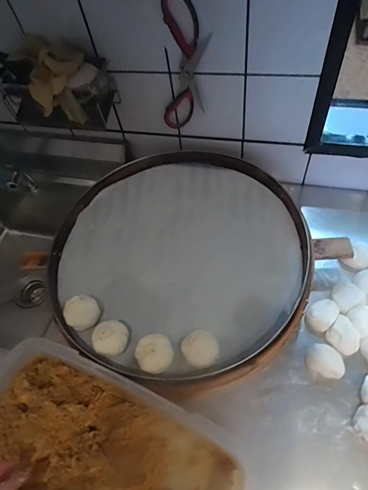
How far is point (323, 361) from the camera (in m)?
0.534
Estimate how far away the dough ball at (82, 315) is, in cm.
56.2
